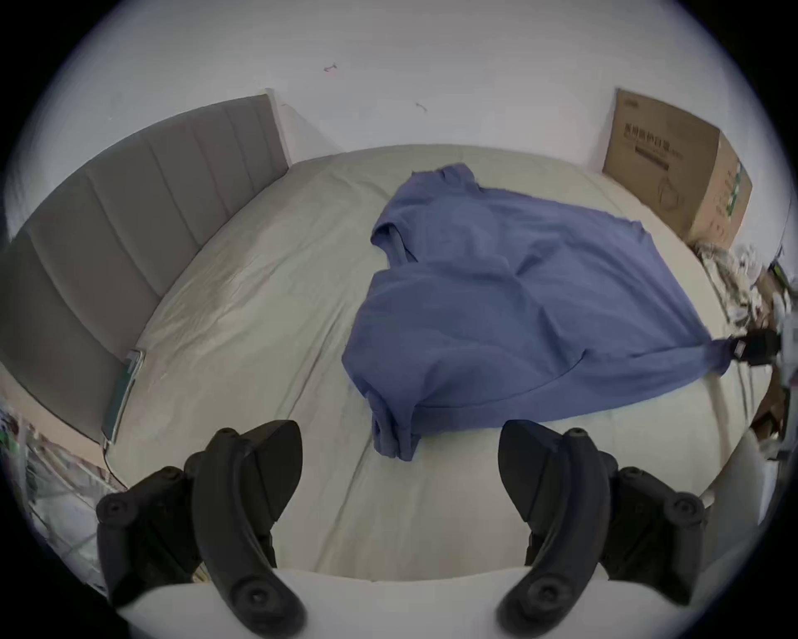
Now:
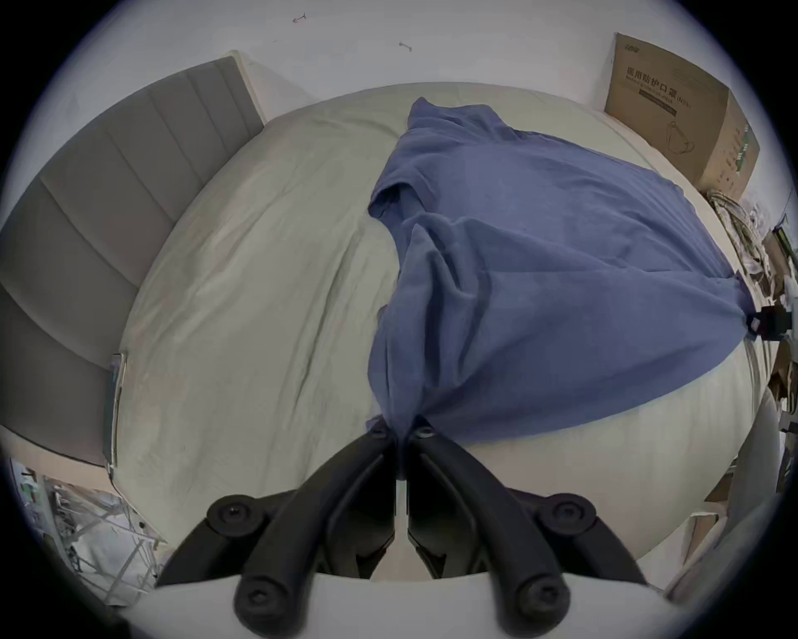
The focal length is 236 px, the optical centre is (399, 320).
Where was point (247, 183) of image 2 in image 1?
[269, 229]
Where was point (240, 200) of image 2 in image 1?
[262, 245]
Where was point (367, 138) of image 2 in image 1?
[373, 206]
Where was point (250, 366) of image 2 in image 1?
[261, 383]
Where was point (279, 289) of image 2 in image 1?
[289, 329]
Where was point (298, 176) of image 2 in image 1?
[313, 234]
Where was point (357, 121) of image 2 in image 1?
[368, 185]
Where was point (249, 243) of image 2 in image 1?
[268, 288]
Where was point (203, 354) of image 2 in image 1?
[222, 368]
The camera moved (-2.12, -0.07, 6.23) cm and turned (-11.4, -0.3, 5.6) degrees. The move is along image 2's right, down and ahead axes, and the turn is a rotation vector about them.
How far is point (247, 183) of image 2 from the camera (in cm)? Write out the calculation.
In image 1: (269, 229)
Lens distortion: too large to triangulate
Depth ≈ 29.8 cm
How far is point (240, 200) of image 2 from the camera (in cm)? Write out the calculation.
In image 1: (262, 245)
Lens distortion: too large to triangulate
Depth ≈ 27.1 cm
